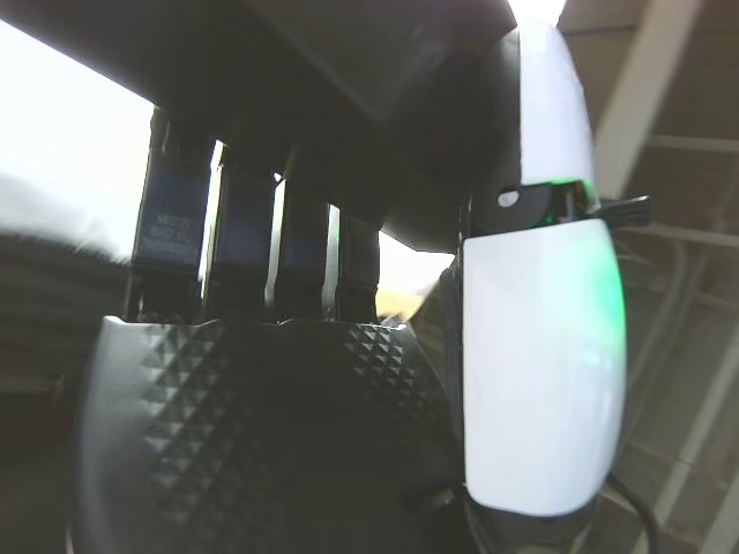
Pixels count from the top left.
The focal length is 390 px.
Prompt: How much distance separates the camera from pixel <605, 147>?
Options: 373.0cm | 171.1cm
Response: 171.1cm

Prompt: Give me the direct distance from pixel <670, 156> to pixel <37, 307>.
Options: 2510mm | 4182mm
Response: 2510mm

